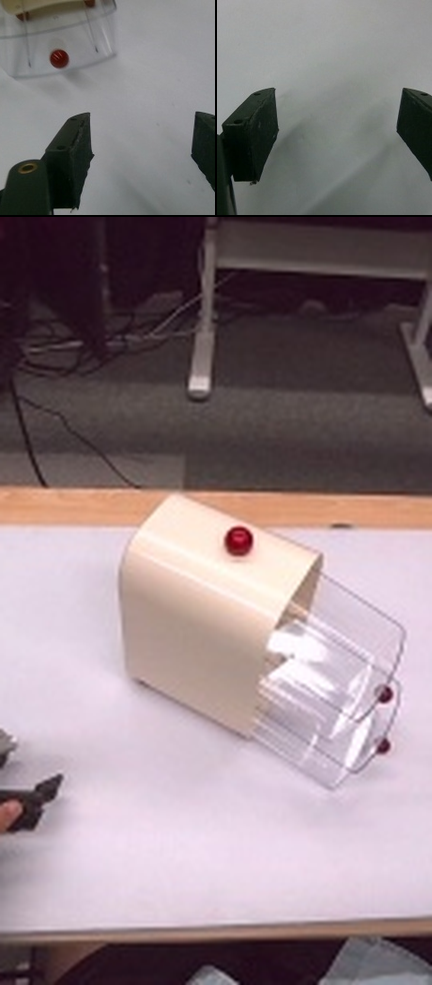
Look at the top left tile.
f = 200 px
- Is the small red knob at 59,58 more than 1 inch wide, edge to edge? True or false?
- False.
